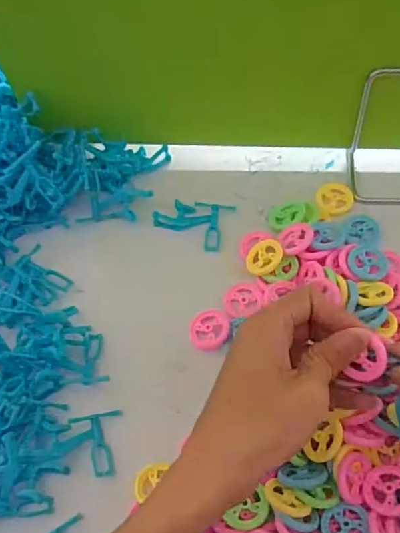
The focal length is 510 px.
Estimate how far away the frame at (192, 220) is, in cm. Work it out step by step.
Edge pixels: (152, 214), (220, 241)
True size ≈ 5.8 cm
Size in pixels = √((220 − 152)² + (241 − 214)²) = 73 px
Depth = focal length × true size / size in pixels = 510 × 5.8 / 73 = 40.5 cm
